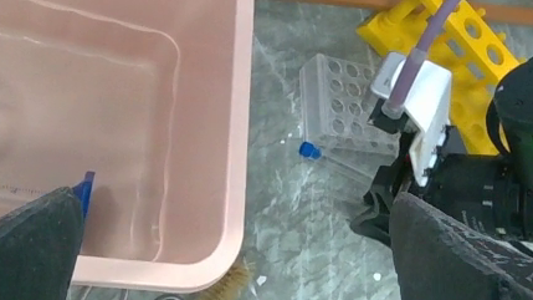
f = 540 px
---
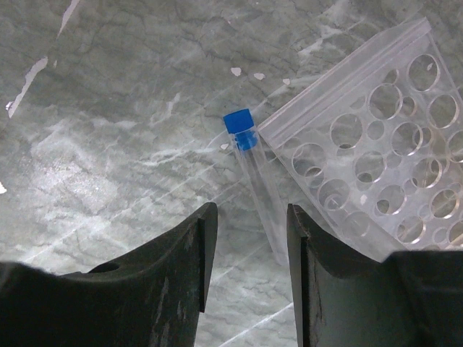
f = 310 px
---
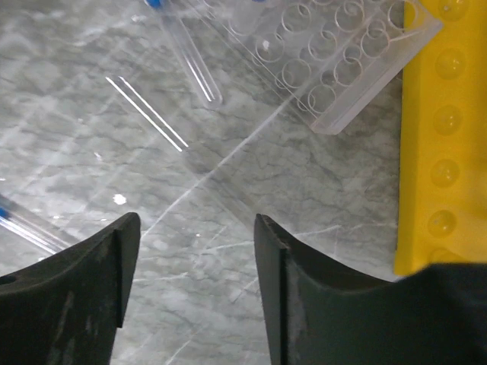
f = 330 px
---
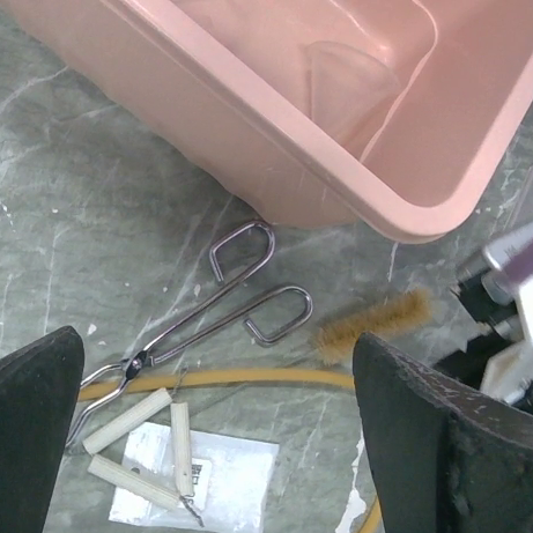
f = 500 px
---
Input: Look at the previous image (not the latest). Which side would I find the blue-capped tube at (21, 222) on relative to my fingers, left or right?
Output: left
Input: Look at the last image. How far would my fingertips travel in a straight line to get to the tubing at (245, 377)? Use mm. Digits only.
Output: 175
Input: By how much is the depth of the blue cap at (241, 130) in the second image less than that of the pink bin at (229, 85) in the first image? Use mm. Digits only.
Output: 164
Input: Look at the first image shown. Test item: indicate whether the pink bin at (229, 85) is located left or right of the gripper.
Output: left
